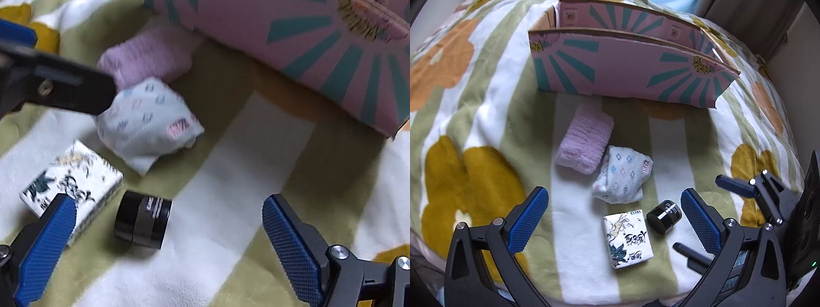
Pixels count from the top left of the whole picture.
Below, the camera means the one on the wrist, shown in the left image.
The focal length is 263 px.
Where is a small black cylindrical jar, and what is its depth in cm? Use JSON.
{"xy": [142, 219], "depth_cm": 14.8}
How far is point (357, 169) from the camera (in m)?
0.173
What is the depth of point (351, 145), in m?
0.185
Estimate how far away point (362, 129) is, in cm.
19.0
